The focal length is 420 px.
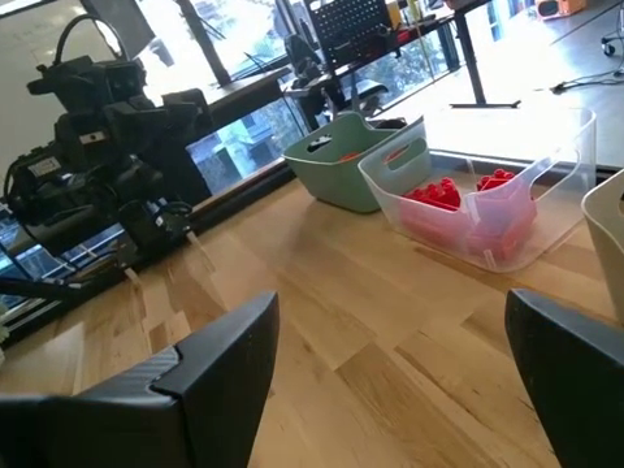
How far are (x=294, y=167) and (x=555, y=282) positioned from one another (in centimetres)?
38.4

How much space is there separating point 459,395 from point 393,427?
0.150 ft

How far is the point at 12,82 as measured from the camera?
2.72m

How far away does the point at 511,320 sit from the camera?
0.10 metres

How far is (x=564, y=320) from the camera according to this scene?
80mm

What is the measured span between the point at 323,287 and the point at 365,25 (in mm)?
2654

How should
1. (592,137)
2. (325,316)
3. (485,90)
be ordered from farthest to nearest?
(485,90), (325,316), (592,137)

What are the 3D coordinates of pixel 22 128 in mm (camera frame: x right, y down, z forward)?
(-1787, -659, 2814)

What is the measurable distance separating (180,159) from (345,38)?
1944 mm

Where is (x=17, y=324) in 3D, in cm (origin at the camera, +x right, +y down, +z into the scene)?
(-43.9, 13.6, 67.7)

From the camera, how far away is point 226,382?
0.08m

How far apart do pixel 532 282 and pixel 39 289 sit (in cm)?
67.0

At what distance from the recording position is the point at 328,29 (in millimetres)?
2593

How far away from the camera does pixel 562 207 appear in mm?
316

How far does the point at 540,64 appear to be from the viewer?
3.62m

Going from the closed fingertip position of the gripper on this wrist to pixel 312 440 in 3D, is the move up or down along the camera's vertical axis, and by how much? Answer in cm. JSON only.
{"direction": "down", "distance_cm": 11.7}

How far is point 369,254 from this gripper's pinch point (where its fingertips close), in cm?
33.4

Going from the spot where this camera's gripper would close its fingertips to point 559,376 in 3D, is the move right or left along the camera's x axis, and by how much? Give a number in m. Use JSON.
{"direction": "right", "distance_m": 0.026}

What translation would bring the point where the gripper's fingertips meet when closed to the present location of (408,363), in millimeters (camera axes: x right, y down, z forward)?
(47, 73, 186)

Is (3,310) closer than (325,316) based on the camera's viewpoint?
No

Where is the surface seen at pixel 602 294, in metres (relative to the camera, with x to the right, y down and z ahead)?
(0.197, 0.041, 0.265)

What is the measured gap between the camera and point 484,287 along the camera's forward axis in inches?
12.71

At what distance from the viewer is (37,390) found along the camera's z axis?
506 millimetres

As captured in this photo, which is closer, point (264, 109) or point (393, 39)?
point (264, 109)

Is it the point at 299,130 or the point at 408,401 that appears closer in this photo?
the point at 408,401

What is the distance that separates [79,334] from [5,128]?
280.3 centimetres

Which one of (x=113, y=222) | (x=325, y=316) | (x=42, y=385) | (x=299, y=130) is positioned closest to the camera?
(x=325, y=316)
